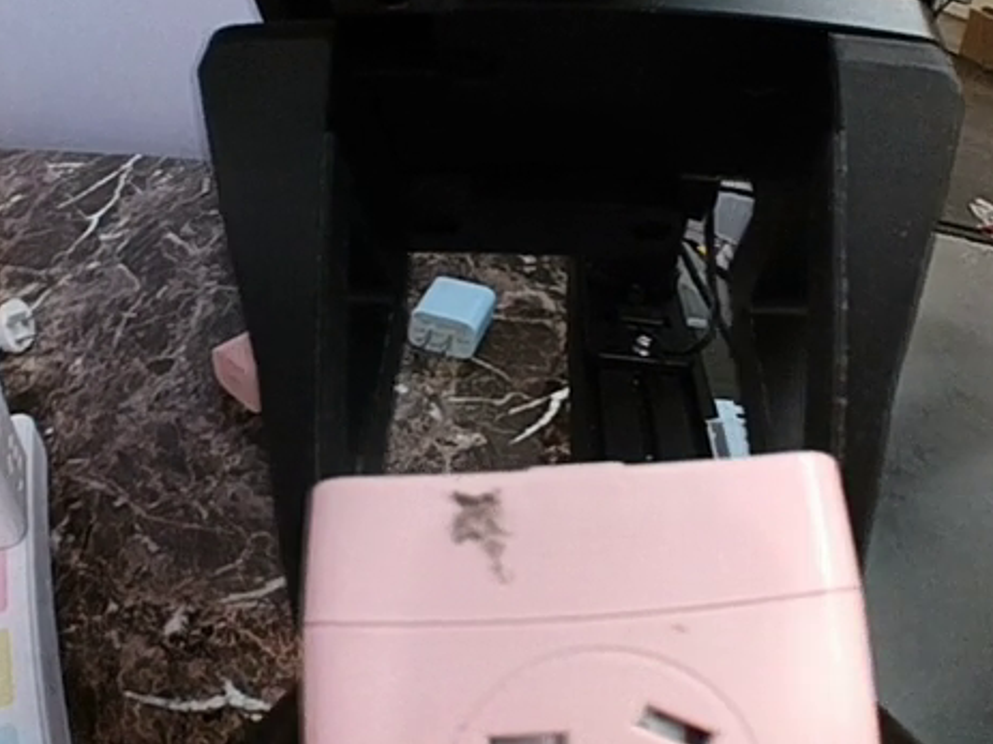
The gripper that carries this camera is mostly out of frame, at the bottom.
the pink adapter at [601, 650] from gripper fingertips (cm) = 3
